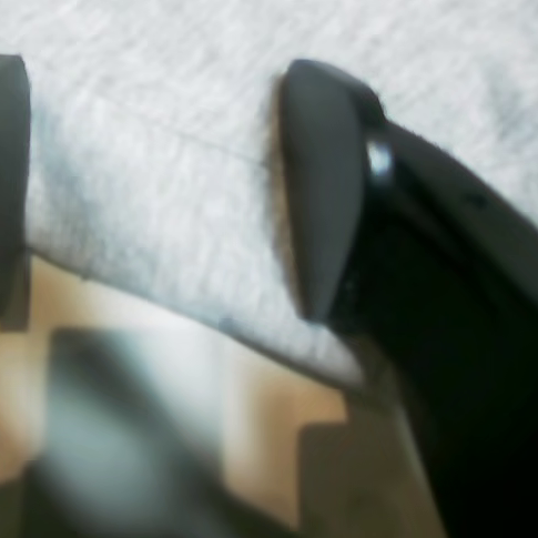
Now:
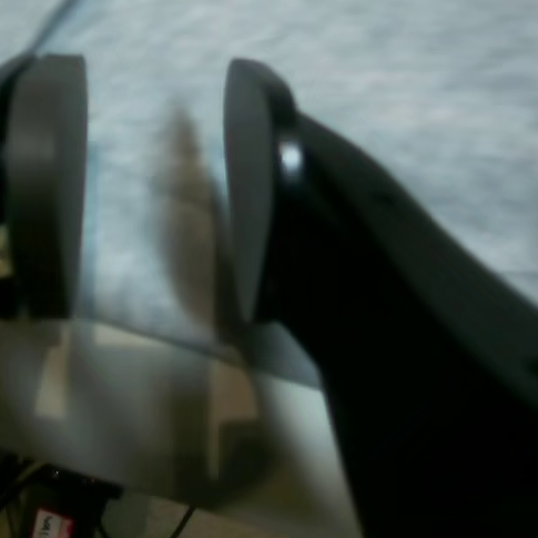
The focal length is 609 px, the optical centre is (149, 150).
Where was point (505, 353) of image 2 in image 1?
on the gripper
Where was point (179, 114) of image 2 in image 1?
out of view
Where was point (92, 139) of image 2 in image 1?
out of view
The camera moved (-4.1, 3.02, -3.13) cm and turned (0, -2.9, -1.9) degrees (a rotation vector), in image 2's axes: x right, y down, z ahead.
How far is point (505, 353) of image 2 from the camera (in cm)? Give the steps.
In image 1: it moves with the camera, so can't triangulate
Depth ≈ 5.5 cm
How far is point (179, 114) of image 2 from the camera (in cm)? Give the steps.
In image 1: out of view, so can't triangulate
Depth ≈ 15.4 cm
